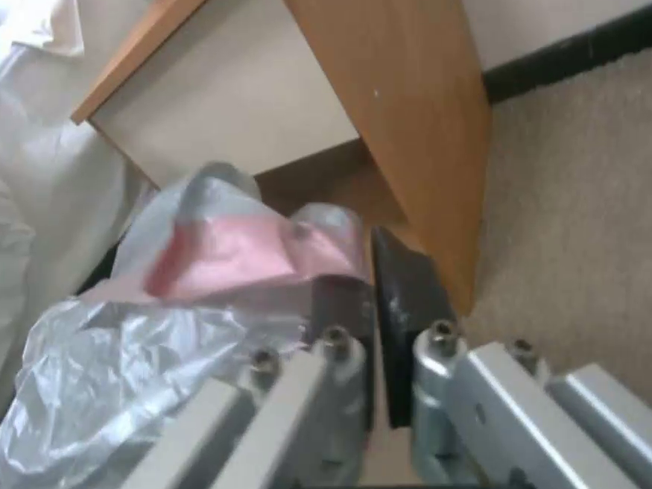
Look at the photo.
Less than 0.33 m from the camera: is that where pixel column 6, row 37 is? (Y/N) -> N
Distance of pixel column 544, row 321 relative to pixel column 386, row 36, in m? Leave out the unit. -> 0.329
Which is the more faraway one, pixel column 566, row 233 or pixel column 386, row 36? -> pixel column 566, row 233
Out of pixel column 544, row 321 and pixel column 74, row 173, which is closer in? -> pixel column 544, row 321
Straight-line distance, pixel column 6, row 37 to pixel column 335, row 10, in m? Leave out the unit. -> 0.530
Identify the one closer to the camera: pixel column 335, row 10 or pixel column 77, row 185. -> pixel column 335, row 10
